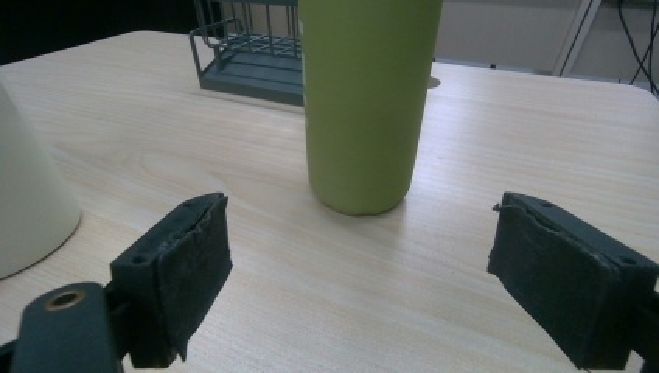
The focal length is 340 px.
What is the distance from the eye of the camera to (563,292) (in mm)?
72

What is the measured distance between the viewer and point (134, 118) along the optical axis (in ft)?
1.091

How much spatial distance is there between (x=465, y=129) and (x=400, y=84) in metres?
0.173

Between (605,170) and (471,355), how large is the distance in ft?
0.683

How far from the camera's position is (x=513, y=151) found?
281 mm

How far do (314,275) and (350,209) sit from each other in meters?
0.051

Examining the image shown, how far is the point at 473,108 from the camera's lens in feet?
1.151

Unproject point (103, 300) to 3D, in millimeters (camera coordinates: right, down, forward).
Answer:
(-39, 20, 58)

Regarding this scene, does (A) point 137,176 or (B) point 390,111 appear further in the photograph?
(A) point 137,176

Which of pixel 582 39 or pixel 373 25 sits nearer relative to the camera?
pixel 373 25

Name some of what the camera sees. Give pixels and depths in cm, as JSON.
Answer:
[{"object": "green bottle", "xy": [366, 101], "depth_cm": 16.7}]

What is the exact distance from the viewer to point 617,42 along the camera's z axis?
4.043ft

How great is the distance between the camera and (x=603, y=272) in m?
0.063

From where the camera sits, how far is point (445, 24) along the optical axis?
1433 millimetres

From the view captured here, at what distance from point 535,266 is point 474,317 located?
9.4 centimetres

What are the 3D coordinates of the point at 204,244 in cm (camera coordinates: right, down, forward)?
(-3.0, 1.4, 8.1)

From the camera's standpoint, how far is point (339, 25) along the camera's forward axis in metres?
0.149
